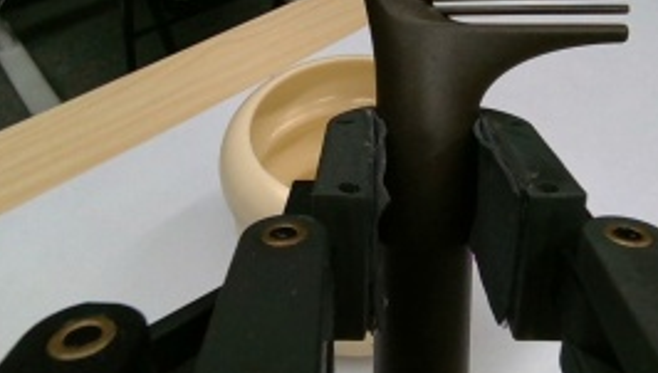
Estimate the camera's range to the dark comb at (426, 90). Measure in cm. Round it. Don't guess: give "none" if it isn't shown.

9

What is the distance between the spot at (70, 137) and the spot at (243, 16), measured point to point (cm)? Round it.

135

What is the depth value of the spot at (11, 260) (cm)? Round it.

29

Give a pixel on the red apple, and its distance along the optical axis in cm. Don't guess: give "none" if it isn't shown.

none

